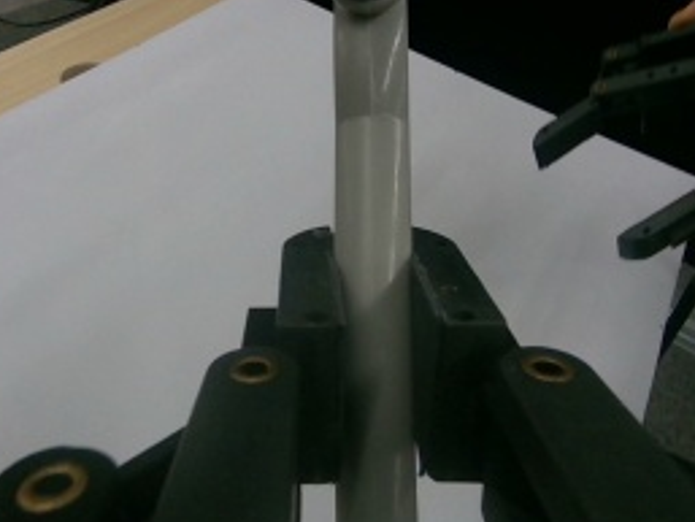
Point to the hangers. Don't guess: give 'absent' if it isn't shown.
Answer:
absent
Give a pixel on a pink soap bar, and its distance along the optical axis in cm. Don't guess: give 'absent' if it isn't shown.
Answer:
absent
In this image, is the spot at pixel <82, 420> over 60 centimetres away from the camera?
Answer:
no
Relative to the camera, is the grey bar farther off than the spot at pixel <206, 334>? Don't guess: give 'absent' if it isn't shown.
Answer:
no
